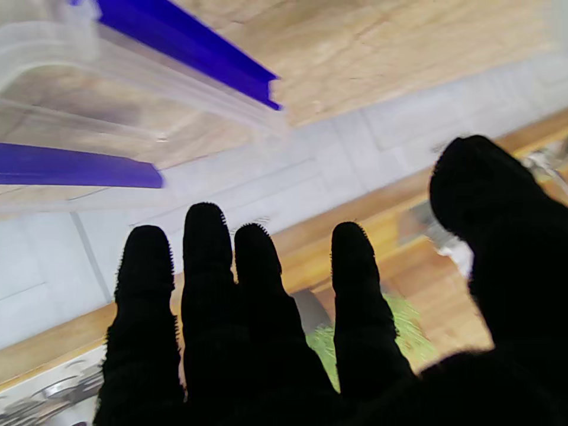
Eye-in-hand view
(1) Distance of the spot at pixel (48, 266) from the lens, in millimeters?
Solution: 368
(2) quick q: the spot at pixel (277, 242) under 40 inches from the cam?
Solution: Yes
